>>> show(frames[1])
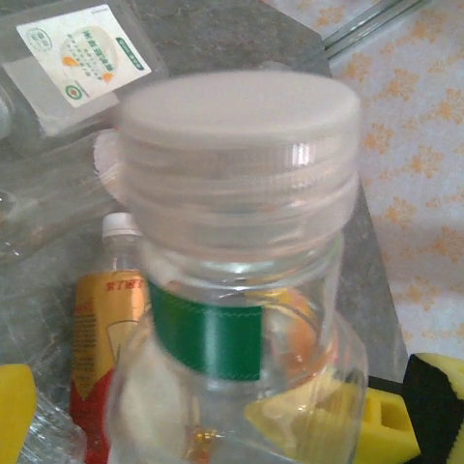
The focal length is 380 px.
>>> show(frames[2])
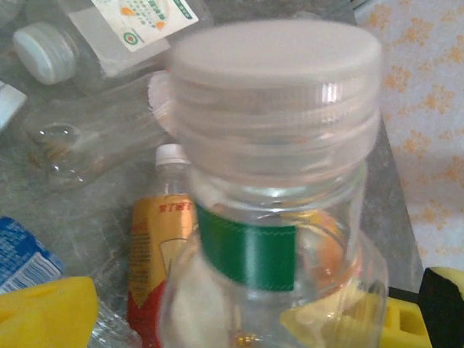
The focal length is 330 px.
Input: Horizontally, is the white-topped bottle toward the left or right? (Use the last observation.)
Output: left
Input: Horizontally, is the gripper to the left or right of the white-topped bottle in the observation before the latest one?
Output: right
